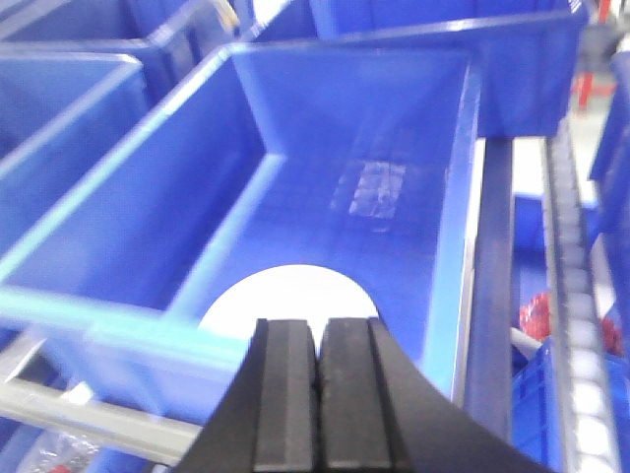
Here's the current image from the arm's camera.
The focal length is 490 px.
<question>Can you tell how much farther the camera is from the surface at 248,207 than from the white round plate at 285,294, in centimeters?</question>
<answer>18.5 cm</answer>
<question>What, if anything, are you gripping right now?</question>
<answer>Nothing</answer>
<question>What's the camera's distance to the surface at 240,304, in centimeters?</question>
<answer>52.3 cm</answer>
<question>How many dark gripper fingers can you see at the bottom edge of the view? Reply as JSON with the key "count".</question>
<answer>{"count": 2}</answer>
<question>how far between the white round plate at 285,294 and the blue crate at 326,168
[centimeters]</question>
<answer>29.9 cm</answer>
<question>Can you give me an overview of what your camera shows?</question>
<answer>A blue open-topped bin fills the middle of the view, with a flat, round white object lying inside it near the front. More blue bins sit around it, with metal rails in front and to the right. Dark gripper fingers reach in from the bottom edge.</answer>
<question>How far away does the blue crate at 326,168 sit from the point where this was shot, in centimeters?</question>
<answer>76.0 cm</answer>
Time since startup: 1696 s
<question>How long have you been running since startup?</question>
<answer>1696 s</answer>
